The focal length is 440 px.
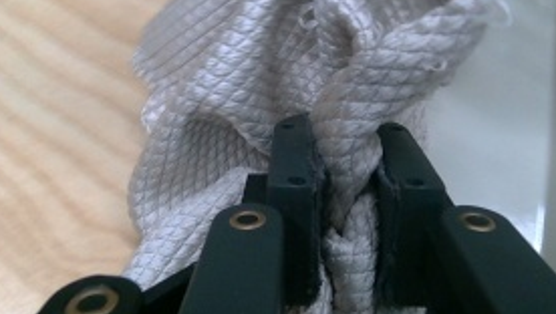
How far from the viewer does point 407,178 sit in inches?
3.05

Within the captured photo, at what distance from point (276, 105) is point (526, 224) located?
73 mm

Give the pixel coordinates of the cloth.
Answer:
[319, 29]

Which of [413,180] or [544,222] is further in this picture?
[544,222]

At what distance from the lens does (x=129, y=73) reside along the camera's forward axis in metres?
0.135

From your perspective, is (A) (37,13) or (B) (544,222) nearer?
(B) (544,222)

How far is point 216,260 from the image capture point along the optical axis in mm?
63

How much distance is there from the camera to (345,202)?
0.282 ft

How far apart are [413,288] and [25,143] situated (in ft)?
0.351

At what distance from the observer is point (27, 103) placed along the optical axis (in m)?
0.129

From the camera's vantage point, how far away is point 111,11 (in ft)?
0.483

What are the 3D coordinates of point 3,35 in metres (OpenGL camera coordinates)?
(-0.087, 0.039, -0.141)

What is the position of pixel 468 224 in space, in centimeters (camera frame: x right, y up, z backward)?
(3.1, -1.1, -7.0)

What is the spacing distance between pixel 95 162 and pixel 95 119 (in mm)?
14

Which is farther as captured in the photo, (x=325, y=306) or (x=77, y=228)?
(x=77, y=228)

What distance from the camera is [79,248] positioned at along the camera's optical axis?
4.32 inches

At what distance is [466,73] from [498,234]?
89 mm

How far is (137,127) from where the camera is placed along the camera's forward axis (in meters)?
0.124
